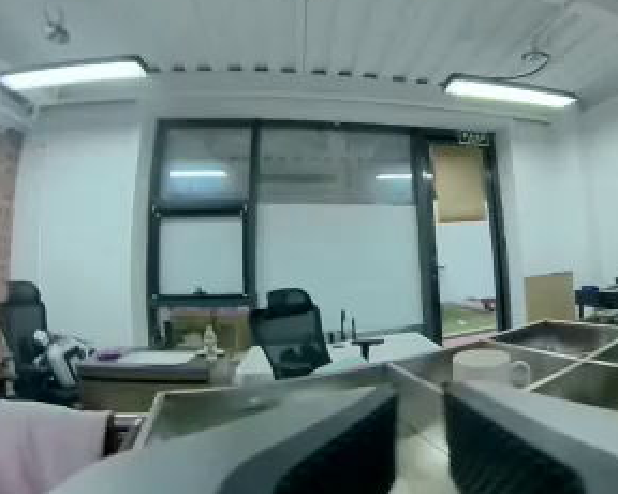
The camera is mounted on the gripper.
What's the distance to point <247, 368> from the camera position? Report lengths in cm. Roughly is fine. 226 centimetres or so.
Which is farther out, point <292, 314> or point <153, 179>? Point <153, 179> is further away.
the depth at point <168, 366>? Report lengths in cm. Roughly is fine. 178 centimetres or so.
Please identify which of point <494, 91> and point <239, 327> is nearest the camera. point <494, 91>
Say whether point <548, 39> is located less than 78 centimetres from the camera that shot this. No.
